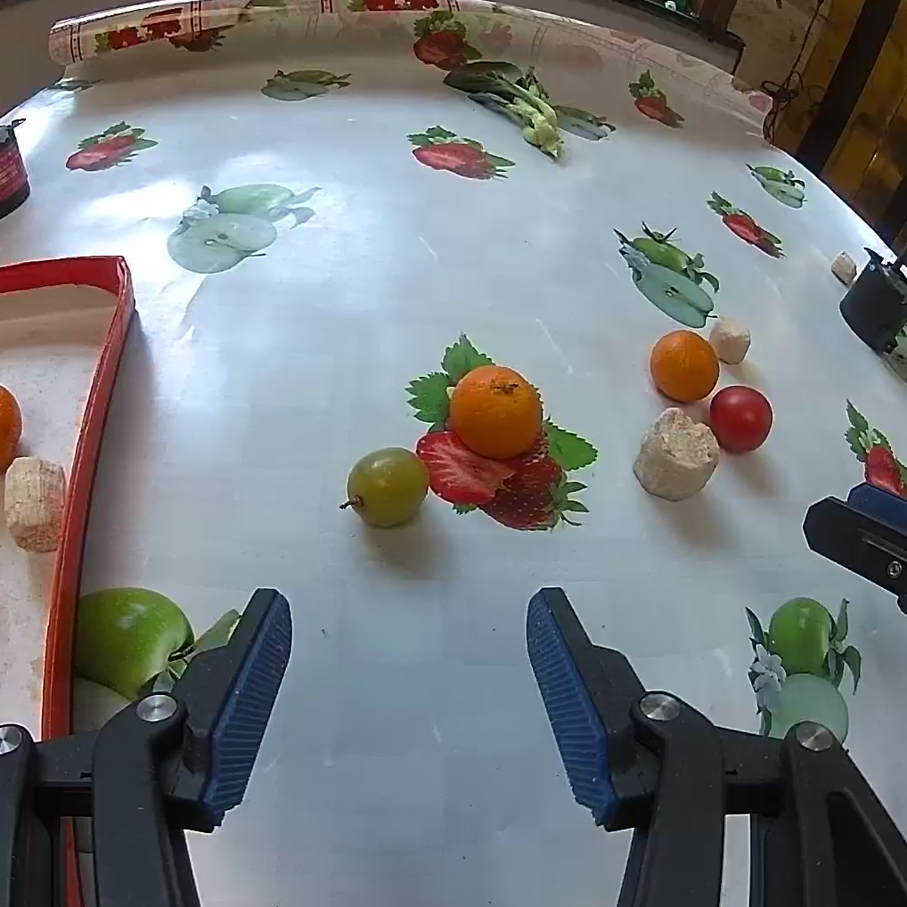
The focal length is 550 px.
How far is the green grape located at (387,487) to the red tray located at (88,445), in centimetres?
The estimated distance from the red tray to the green grape is 10.5 centimetres.
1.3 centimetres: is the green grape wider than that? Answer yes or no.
yes
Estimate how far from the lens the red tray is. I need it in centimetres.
The estimated depth of the red tray from the camera is 16.8 centimetres.
